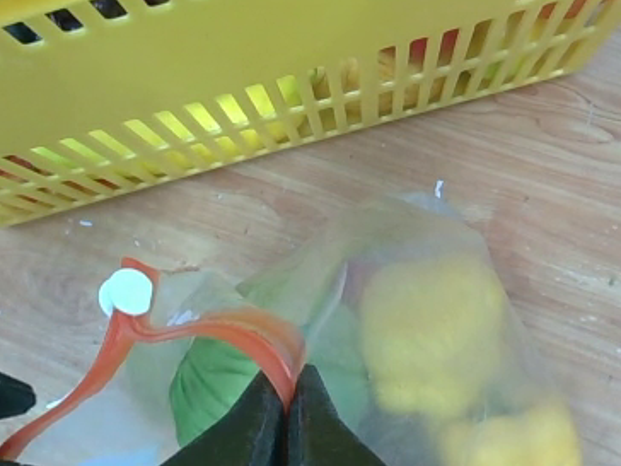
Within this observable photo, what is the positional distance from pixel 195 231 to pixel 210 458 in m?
0.331

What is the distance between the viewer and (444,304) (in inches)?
12.73

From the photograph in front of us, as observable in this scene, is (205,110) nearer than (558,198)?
Yes

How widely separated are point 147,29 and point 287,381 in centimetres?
16.3

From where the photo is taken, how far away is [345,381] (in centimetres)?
30.6

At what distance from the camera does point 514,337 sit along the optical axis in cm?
33.7

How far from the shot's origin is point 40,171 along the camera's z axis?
0.353 metres

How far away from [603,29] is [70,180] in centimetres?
28.8

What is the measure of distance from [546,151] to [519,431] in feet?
0.573

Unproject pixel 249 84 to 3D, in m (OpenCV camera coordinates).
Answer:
(-0.027, -0.066, 0.306)

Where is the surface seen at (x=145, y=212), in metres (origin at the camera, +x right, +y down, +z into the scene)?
(-0.103, -0.012, 0.421)

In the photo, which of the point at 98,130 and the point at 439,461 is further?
the point at 98,130

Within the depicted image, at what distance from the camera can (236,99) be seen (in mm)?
320

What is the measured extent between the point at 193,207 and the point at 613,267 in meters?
0.250

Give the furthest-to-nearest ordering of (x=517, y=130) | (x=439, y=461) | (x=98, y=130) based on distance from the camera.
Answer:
(x=517, y=130) > (x=98, y=130) > (x=439, y=461)

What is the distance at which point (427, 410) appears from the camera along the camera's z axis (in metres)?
0.299

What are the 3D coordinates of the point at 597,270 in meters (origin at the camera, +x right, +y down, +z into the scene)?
(0.162, 0.021, 0.371)

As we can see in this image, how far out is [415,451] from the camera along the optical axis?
29.6 centimetres

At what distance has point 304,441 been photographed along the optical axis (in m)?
0.095

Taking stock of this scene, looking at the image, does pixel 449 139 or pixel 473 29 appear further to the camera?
pixel 449 139

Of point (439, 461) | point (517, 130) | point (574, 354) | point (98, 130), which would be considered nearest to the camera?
point (439, 461)

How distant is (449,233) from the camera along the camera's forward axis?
1.202 ft

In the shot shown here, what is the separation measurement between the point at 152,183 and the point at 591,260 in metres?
0.260
